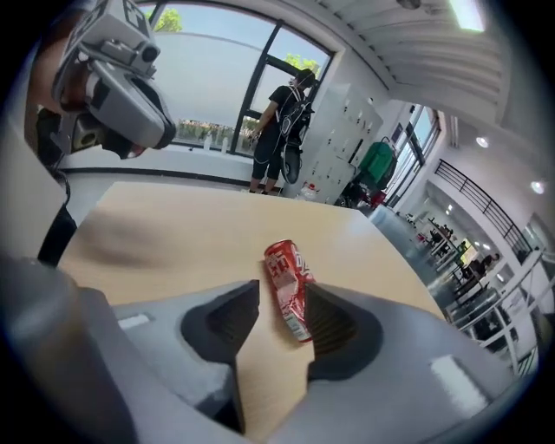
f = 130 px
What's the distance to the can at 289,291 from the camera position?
I'd estimate 14.0cm.

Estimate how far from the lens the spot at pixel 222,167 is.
About 157.2cm from the camera.

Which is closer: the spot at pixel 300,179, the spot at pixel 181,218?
The spot at pixel 181,218 is closer to the camera.

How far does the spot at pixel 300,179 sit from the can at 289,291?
166.5cm

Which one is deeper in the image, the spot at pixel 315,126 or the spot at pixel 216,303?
The spot at pixel 315,126 sits farther back.

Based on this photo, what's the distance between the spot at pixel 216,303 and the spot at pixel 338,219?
46.2cm

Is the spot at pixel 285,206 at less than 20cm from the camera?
No.

